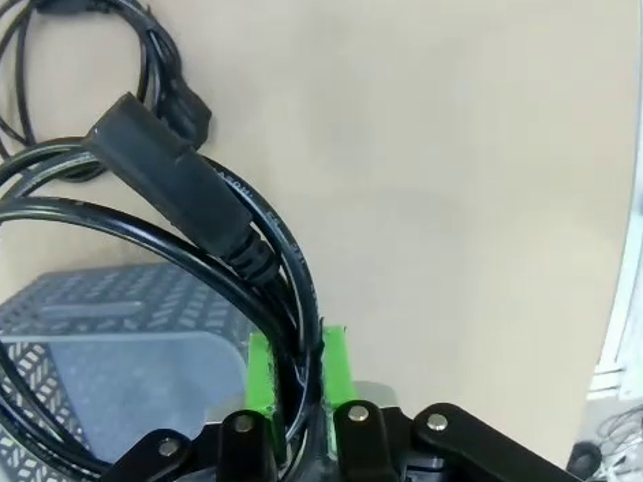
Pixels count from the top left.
Query: How much more depth does point (82, 402) have than point (239, 205)? [cm]
Result: 30.3 cm.
Query: Taking 14 cm as the threshold, is point (508, 79) beyond it from the camera? Reply YES or NO.
Result: YES.
Query: How far off is point (538, 374) from whoever took this picture? [cm]
Result: 41.3 cm.
Query: Check whether the distance from the camera to point (355, 351) is below 20 cm. Reply YES or NO.
Result: NO.
